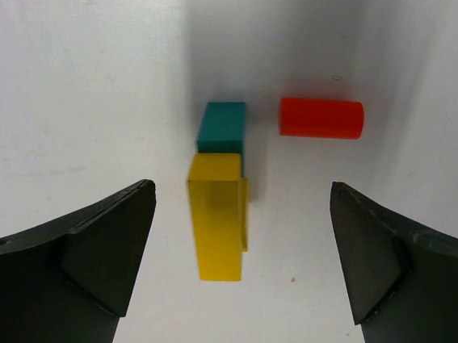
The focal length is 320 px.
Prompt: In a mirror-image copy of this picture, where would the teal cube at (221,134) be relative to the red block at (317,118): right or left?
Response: right

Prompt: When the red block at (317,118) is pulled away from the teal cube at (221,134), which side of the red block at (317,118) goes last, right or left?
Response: left

